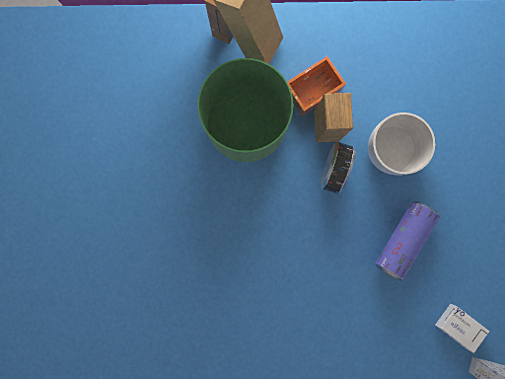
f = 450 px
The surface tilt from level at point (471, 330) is 0 degrees.
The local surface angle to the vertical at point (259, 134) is 90 degrees.
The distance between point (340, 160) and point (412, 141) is 17.1 centimetres.
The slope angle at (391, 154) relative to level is 0 degrees.
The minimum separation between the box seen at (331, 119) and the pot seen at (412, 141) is 4.4 centimetres.
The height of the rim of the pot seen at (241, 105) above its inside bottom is 12.5 centimetres.
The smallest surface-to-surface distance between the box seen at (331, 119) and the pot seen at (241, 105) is 5.1 centimetres.
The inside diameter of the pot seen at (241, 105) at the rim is 14.3 centimetres.
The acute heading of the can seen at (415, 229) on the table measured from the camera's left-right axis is 58 degrees.
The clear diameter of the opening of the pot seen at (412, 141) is 9.7 centimetres.
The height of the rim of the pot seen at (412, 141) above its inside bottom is 6.6 centimetres.
